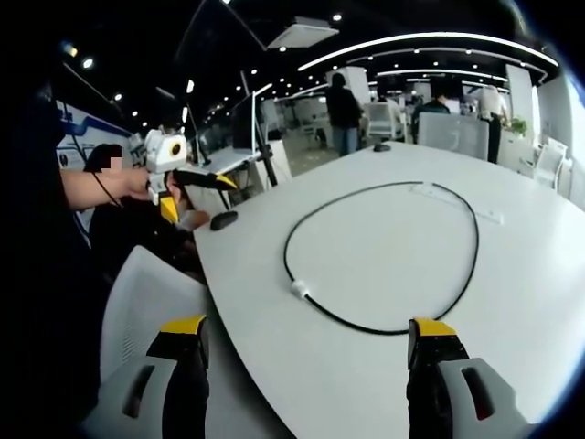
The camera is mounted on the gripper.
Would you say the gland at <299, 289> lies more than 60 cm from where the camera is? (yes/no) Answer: No
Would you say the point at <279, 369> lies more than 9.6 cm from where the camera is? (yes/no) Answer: Yes
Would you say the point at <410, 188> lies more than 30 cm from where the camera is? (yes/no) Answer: Yes
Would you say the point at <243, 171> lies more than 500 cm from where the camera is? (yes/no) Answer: No
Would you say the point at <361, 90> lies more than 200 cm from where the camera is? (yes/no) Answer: Yes
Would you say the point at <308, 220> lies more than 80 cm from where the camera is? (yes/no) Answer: No
